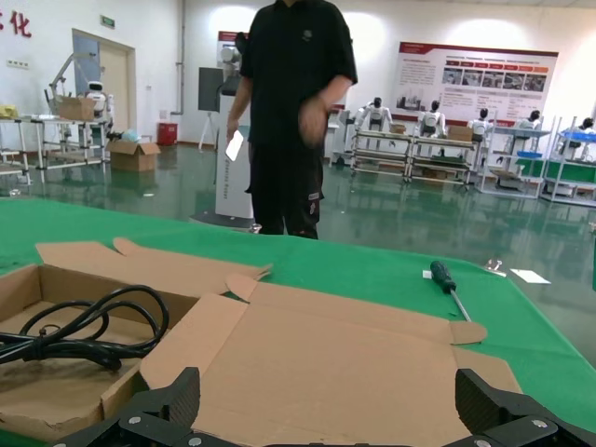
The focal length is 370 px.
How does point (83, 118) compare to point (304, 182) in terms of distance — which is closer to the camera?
point (304, 182)

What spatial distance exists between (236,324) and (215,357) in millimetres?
53

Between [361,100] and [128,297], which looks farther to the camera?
[361,100]

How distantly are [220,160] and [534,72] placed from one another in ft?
19.368

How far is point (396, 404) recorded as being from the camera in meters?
0.309

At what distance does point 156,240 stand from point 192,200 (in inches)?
130.91

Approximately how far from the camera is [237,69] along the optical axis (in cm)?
255.4

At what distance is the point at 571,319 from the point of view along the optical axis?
228.3cm

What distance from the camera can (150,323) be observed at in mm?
410

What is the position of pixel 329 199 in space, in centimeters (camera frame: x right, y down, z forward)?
(35.4, -31.5, 444.4)

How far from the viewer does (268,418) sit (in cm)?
28.0

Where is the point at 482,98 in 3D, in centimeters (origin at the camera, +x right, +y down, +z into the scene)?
(308.8, -215.5, 611.3)

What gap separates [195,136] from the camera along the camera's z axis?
7018 mm

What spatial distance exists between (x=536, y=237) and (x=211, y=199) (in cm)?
350.1

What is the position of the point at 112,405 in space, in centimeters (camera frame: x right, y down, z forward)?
(-14.2, 13.6, 27.3)

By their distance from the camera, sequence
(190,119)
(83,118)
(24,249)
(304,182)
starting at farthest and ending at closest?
(190,119) > (83,118) > (304,182) > (24,249)

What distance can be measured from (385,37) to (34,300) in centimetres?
679.6

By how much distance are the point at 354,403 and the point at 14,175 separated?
5.098 meters

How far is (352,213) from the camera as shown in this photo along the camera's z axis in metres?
4.028

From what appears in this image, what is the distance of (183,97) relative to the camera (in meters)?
6.864

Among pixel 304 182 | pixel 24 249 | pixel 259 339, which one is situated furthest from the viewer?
pixel 304 182

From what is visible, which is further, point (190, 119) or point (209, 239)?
point (190, 119)

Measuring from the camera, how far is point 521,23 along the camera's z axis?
5.802 metres
